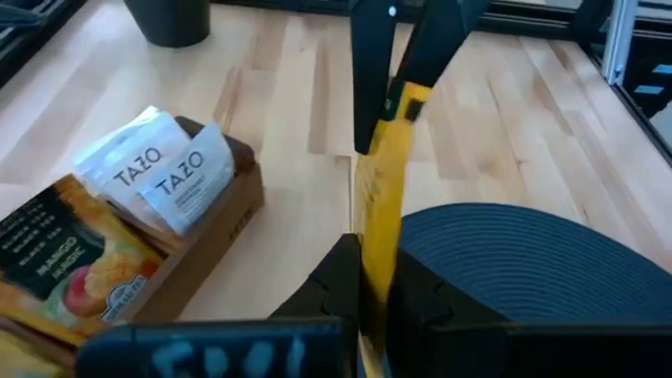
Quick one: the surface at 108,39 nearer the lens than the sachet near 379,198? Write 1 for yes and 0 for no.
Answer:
0
